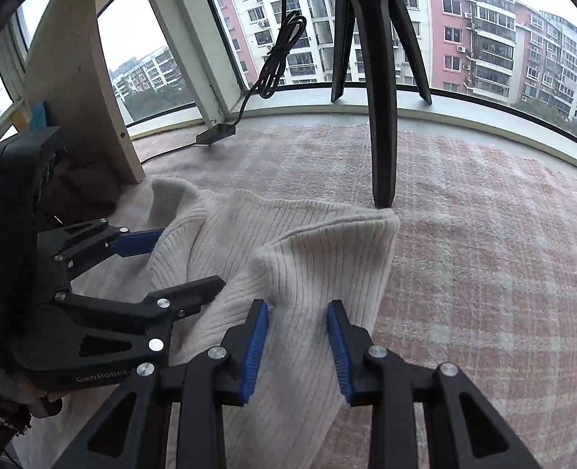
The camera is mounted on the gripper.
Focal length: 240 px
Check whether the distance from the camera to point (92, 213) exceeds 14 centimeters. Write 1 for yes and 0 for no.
1
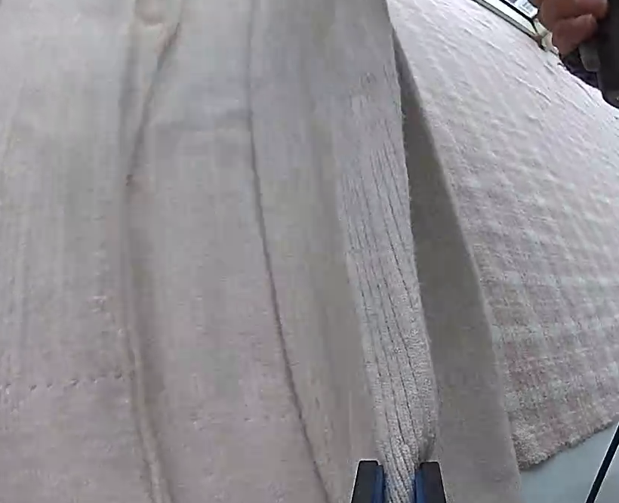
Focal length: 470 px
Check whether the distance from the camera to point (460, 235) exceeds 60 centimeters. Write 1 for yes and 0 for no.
0
